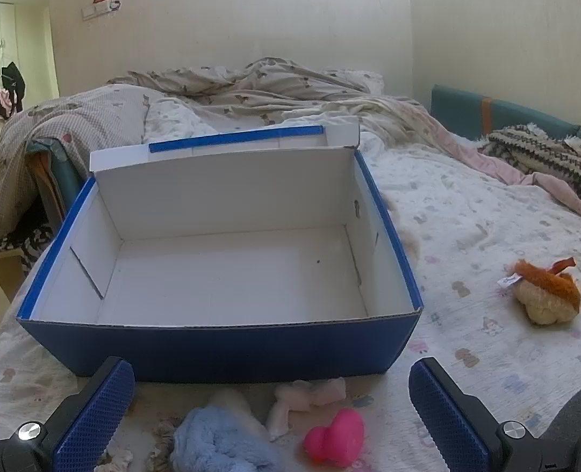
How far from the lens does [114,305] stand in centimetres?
36.5

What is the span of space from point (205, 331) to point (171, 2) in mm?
1896

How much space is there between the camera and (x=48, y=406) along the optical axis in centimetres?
24.2

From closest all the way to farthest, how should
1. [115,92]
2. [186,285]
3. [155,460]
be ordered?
[155,460]
[186,285]
[115,92]

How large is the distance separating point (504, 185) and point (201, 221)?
83.6 cm

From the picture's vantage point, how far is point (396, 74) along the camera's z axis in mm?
1773

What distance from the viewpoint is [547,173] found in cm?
73.8

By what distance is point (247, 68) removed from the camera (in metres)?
1.574

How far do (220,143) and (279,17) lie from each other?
1400mm

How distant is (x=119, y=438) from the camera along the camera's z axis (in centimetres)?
22.6

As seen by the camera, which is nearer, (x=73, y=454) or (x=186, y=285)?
(x=73, y=454)

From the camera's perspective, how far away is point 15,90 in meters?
2.218

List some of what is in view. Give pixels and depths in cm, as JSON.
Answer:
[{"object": "bed", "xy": [465, 217], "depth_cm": 58.2}]

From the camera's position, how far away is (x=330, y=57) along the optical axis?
1684 millimetres

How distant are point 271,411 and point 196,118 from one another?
1.182m

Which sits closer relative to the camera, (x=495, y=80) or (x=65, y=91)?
(x=495, y=80)

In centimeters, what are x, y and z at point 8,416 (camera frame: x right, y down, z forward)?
(-30.2, 18.6, 21.5)

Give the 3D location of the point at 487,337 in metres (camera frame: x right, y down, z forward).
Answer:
(0.228, 0.110, 0.317)
